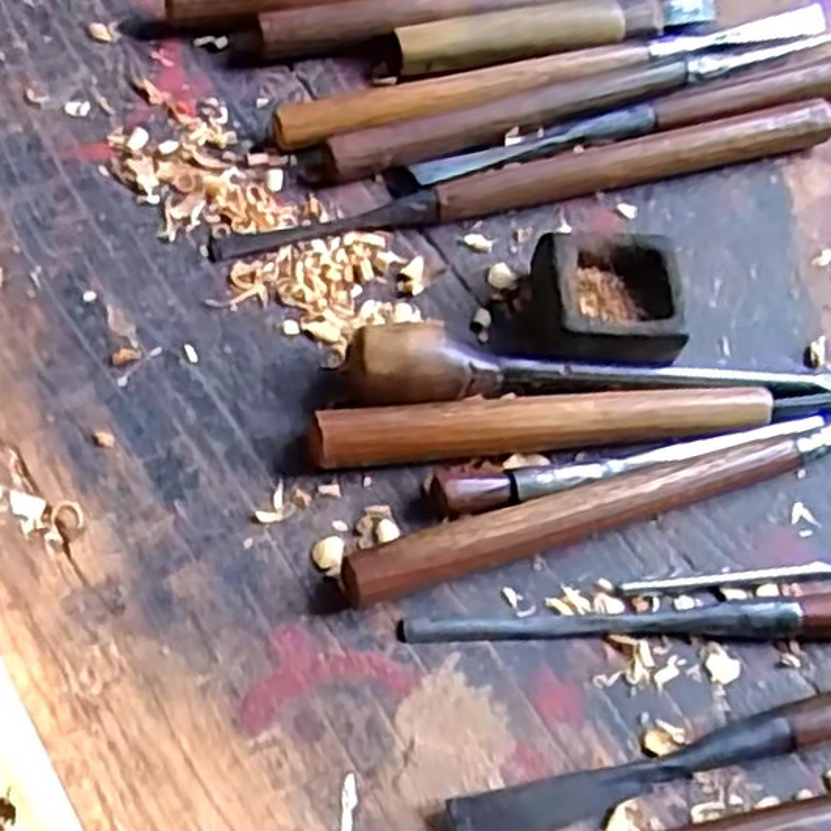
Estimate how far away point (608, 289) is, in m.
0.341
